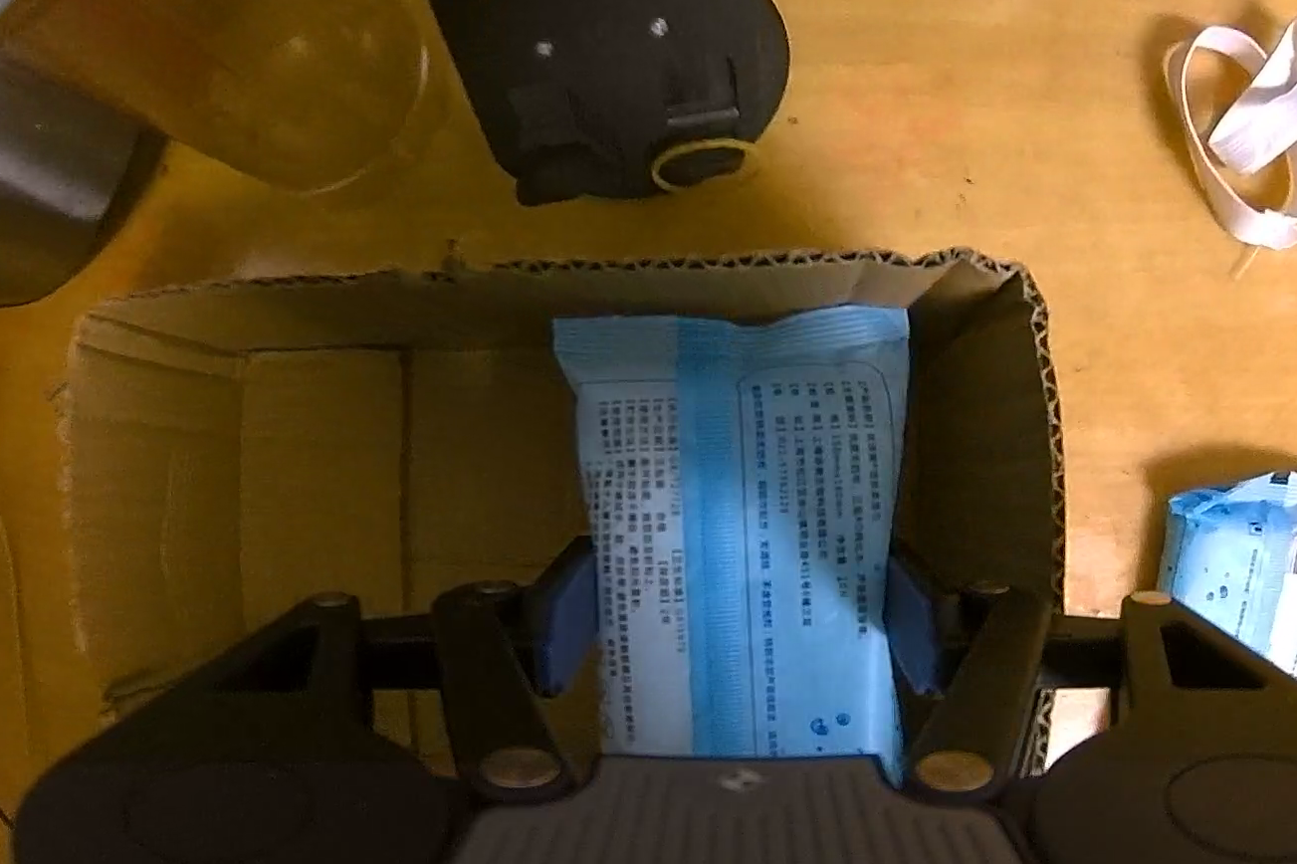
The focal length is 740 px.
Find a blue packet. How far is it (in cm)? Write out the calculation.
Position in the image: (737, 456)
Endpoints: (594, 540), (889, 540)
Apparent size = 889 − 594 = 295 px
True size ≈ 5.2 cm
Distance from the camera = focal length × true size / apparent size = 740 × 5.2 / 295 = 13.0 cm
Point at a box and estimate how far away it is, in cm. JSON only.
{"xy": [278, 442], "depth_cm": 20.0}
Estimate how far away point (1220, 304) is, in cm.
20.0
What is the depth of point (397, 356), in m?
0.201
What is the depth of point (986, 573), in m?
0.146
